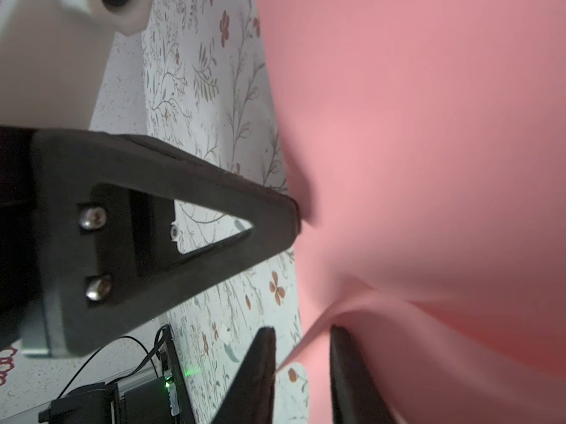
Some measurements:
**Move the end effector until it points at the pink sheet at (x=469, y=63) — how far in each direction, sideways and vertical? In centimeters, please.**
right by 3.2; up by 8.2

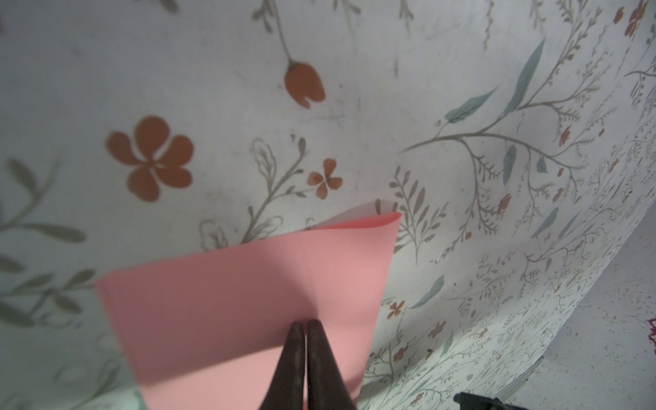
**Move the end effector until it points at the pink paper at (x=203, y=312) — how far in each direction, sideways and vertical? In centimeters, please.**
left by 3.2; up by 2.7

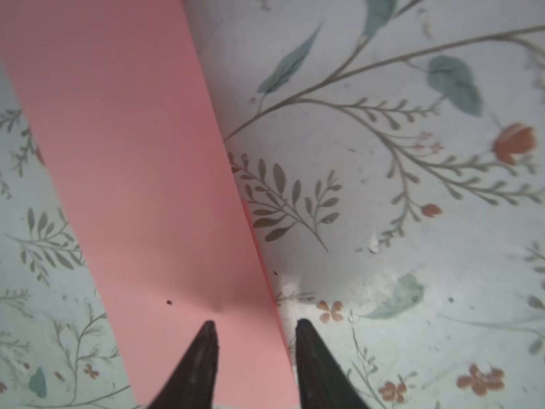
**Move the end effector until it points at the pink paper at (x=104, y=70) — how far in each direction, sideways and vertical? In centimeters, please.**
left by 6.3; up by 9.1

